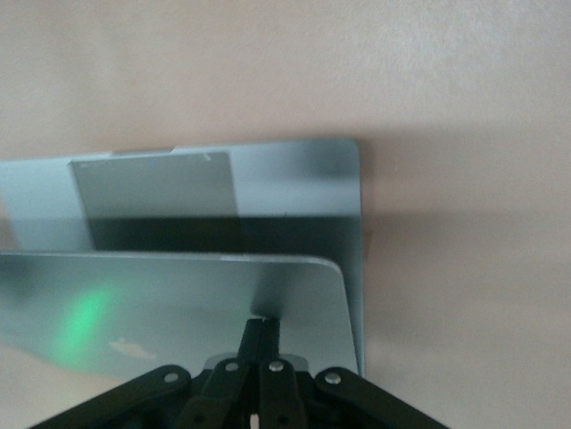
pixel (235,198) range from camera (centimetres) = 23.6
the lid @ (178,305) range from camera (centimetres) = 17.4
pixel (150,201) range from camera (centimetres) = 25.3
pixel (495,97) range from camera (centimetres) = 18.7
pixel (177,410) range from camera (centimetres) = 10.7
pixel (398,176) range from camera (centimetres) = 21.3
